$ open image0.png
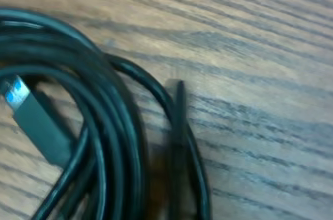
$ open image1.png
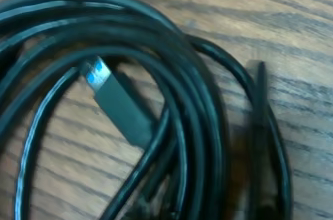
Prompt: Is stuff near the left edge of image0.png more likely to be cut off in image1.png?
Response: no

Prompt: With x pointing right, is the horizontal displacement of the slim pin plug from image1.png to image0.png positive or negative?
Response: negative

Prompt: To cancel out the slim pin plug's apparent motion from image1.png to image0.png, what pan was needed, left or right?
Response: left

